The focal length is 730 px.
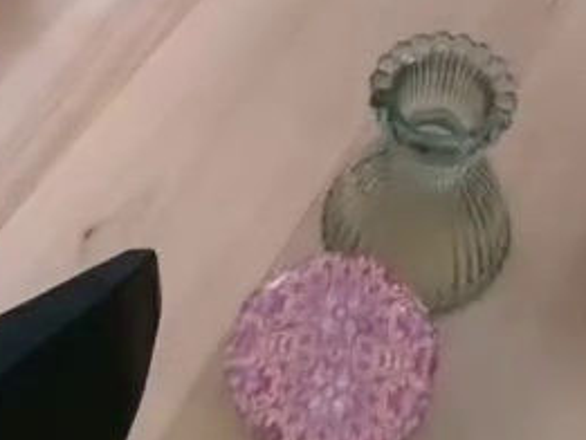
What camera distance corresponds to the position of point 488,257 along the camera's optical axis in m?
0.24

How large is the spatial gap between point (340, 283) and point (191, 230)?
0.246ft

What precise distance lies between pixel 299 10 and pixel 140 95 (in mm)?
77

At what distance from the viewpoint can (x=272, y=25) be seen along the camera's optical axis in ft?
1.02

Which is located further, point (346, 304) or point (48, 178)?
point (48, 178)

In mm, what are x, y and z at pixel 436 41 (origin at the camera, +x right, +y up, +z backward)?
(39, 48, -192)

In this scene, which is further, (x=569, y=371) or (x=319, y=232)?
(x=319, y=232)

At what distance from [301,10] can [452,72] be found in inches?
5.56

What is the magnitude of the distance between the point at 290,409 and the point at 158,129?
133mm

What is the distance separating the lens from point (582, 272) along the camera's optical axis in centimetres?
25.7

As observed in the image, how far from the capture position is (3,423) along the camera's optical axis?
0.07 metres

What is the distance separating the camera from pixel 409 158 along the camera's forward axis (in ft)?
0.63

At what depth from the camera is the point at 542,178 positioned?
0.27 m

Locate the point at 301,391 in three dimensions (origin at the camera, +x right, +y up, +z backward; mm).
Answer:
(3, -48, -210)

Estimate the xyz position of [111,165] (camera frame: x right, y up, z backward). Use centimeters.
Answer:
(-6.9, 2.2, -28.6)

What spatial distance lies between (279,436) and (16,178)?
5.88 inches

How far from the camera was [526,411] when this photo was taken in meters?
0.24

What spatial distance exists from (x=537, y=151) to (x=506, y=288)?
0.06 metres

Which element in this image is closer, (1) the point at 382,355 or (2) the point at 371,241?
(1) the point at 382,355

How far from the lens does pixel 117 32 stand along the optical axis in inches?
12.32

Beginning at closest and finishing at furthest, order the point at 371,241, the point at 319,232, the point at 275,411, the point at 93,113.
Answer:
the point at 275,411, the point at 371,241, the point at 319,232, the point at 93,113

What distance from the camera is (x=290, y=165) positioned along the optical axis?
28.1cm

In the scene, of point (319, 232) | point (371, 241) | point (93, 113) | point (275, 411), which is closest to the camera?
point (275, 411)
